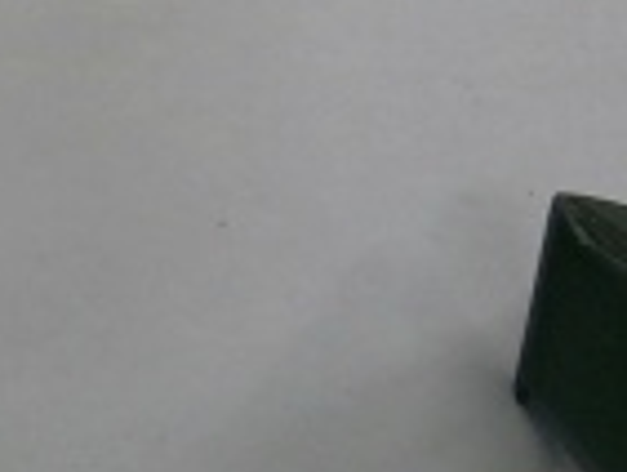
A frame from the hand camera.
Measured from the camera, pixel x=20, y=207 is 11.0 centimeters away.
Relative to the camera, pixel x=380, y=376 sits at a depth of 11.1 centimeters.
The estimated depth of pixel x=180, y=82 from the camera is 12.3 centimeters.
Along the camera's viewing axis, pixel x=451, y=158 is 12.7 centimeters out.
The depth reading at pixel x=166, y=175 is 11.7 centimeters.
